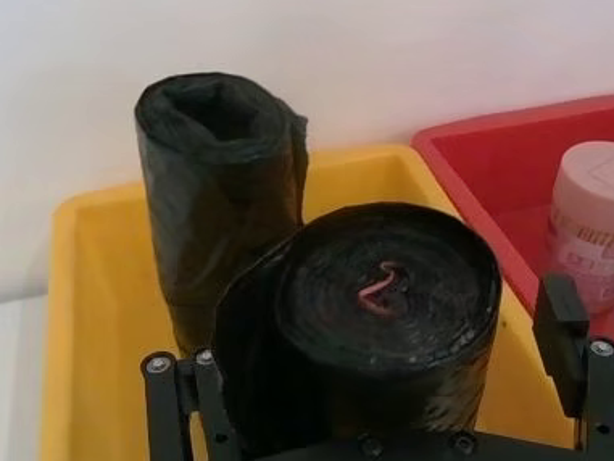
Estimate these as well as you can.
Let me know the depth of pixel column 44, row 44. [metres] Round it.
0.27 m
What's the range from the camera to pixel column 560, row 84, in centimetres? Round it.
37 cm
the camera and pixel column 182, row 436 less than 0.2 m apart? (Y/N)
Y
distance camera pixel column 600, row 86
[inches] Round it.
15 in
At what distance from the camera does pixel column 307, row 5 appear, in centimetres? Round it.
29 cm
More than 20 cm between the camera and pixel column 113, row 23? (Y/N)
Y
